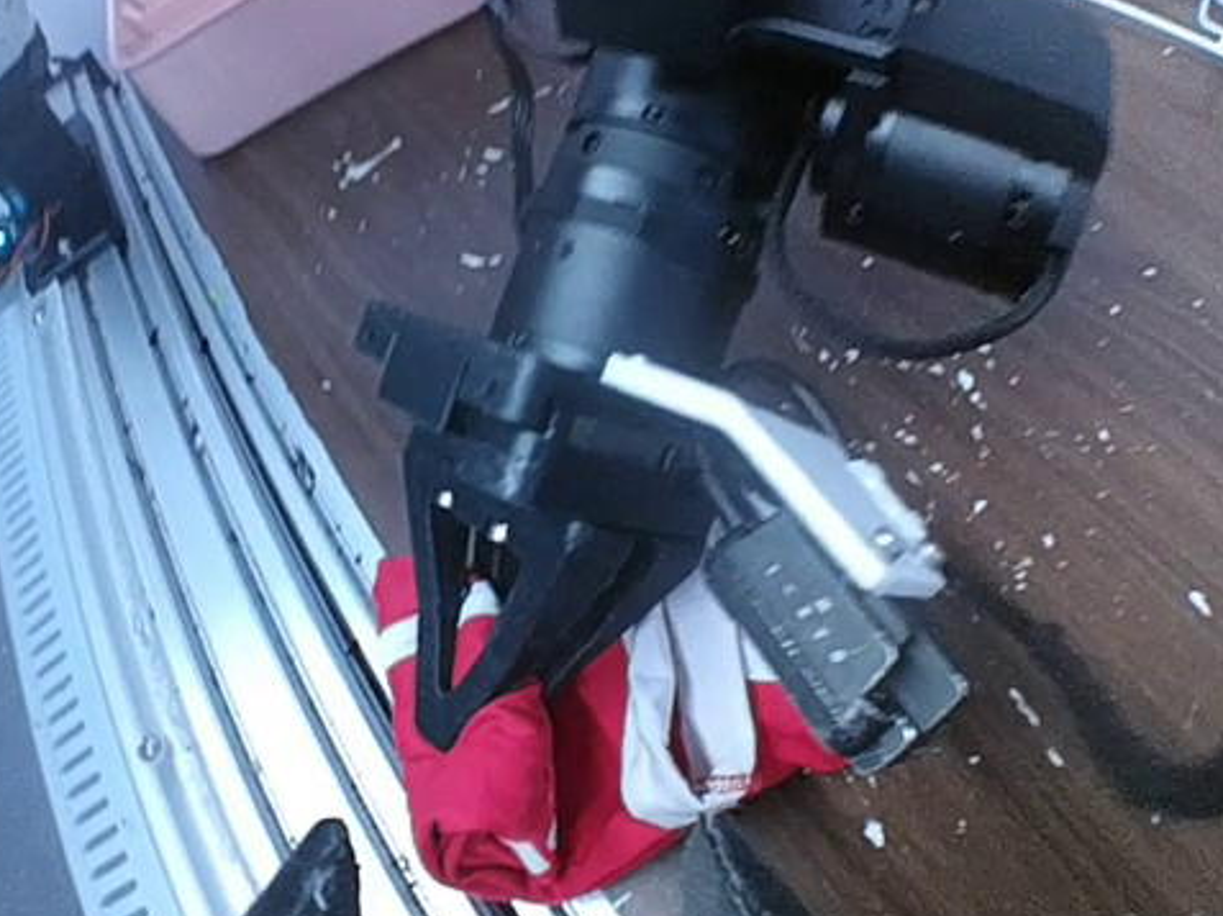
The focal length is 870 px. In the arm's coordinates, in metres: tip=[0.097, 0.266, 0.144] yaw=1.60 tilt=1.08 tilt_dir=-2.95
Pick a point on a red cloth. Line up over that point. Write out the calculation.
Red cloth: at (521, 814)
Going straight down, the gripper lands at: (680, 907)
Gap right in the image ~ -0.029 m
Gap up in the image ~ 0.022 m
Image right, in the arm's axes = (cos(yaw), sin(yaw)) = (cos(1.60), sin(1.60)) = (-0.029, 1.000)
Image up, in the arm's axes = (-sin(yaw), cos(yaw)) = (-1.000, -0.029)
Move = gap right * image right + gap up * image up = -0.029 * (-0.029, 1.000) + 0.022 * (-1.000, -0.029) = (-0.021, -0.030) m
Target = tip + move = (0.097, 0.266) + (-0.021, -0.030) = (0.076, 0.236) m
Distance to move = sqrt((-0.021)**2 + (-0.030)**2) = 0.037 m
Already lined up (within 0.02 m)? 0.037 >= 0.02, so no
